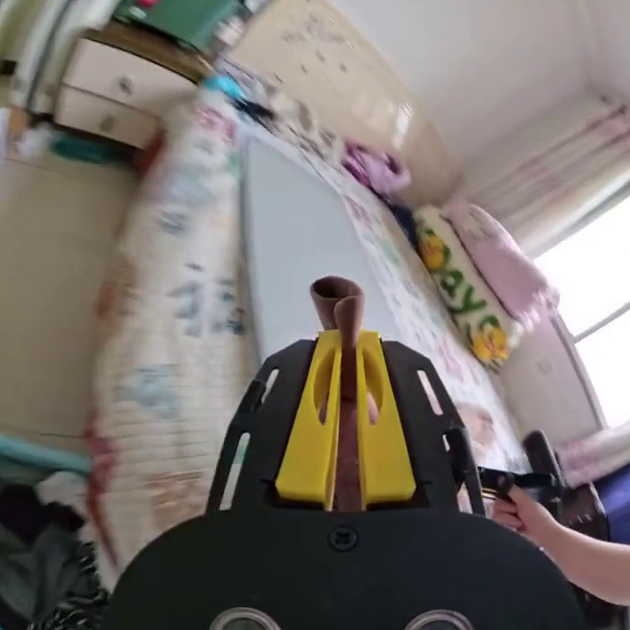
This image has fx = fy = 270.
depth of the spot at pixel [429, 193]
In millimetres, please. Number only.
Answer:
1893
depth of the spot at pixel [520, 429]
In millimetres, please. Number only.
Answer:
1320
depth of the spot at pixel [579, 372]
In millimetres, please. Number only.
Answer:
1157
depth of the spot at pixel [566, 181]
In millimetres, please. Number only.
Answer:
1223
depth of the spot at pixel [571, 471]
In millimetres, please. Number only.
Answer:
898
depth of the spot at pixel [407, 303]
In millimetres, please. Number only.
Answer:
904
